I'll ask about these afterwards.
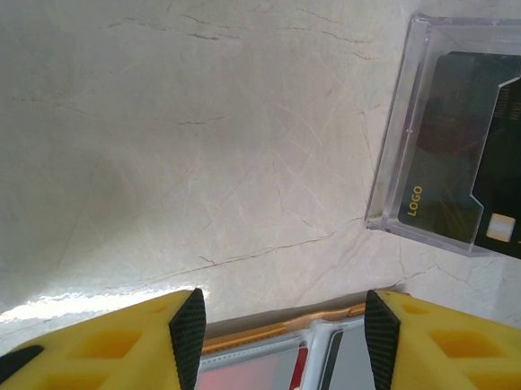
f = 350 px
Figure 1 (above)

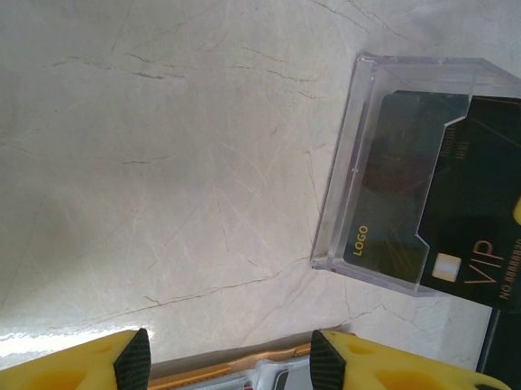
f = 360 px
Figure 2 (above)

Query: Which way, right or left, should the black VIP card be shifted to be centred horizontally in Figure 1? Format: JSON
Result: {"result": "left"}
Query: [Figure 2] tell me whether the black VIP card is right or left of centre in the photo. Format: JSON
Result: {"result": "right"}
